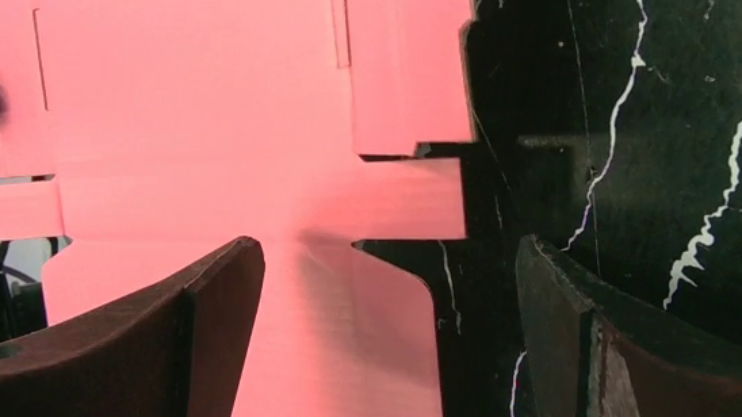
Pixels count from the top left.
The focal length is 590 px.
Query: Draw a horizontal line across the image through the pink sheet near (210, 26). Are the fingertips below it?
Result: yes
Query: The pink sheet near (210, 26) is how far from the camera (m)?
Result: approx. 0.165 meters
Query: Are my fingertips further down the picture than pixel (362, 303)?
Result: no
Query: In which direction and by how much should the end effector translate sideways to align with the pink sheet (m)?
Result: left 0.050 meters
